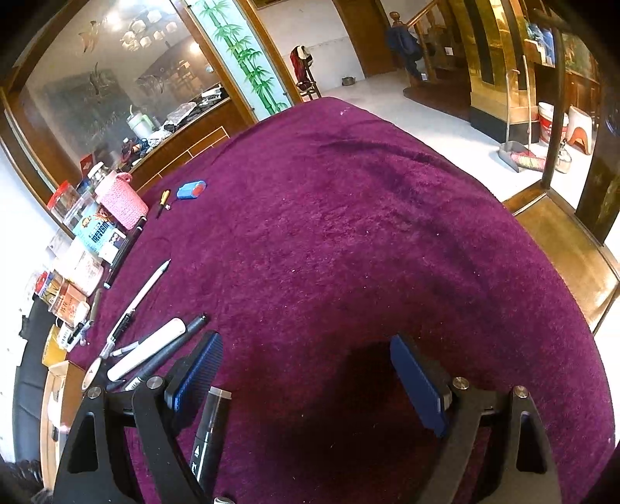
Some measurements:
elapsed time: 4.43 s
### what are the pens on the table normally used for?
Writing or drawing

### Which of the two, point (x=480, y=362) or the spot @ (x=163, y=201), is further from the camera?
the spot @ (x=163, y=201)

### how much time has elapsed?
4.43 s

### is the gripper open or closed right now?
The gripper is open.

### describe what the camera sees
A gripper is over a table with a dark purple cloth, with pens and containers along the left side and a room with a pale floor behind.

